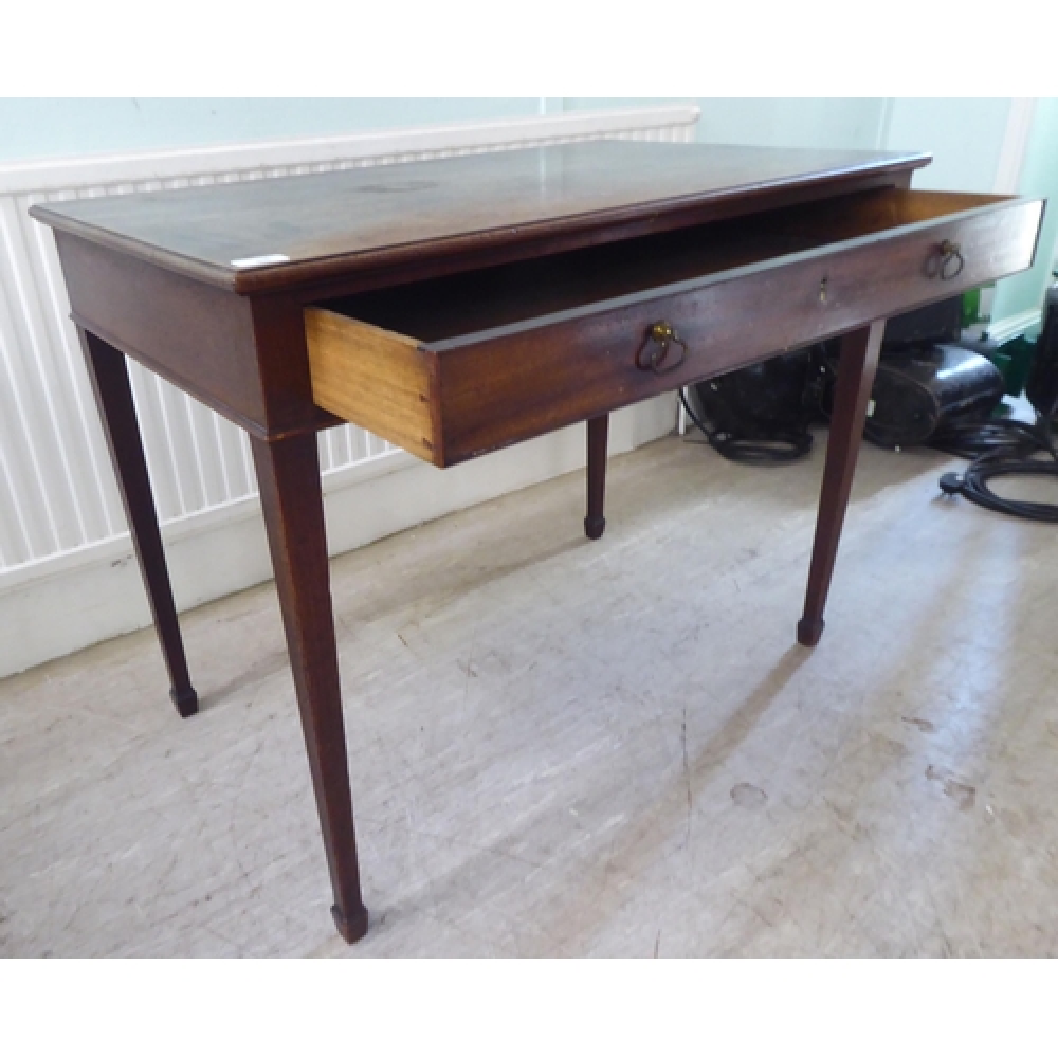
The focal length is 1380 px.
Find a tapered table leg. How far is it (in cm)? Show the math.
Position in the image: (312, 650)
Edges: (282, 439), (350, 942)
Apparent size = sqrt((350 - 282)**2 + (942 - 439)**2) = 508 px
True size ~ 55.1 cm
Depth = focal length * true size / apparent size = 1380 * 55.1 / 508 = 149.7 cm
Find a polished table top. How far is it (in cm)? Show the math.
Position in the image: (451, 206)
Edges: (32, 212), (927, 161)
Apparent size = sqrt((927 - 32)**2 + (212 - 161)**2) = 896 px
True size ~ 105.8 cm
Depth = focal length * true size / apparent size = 1380 * 105.8 / 896 = 163.0 cm
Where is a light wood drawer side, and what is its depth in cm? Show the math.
Position in the image: (375, 381)
Edges: (305, 314), (441, 451)
Apparent size = sqrt((441 - 305)**2 + (451 - 314)**2) = 193 px
True size ~ 18.5 cm
Depth = focal length * true size / apparent size = 1380 * 18.5 / 193 = 132.3 cm
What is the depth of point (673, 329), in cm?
146.5
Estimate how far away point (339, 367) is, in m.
1.352
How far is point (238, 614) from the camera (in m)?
2.359
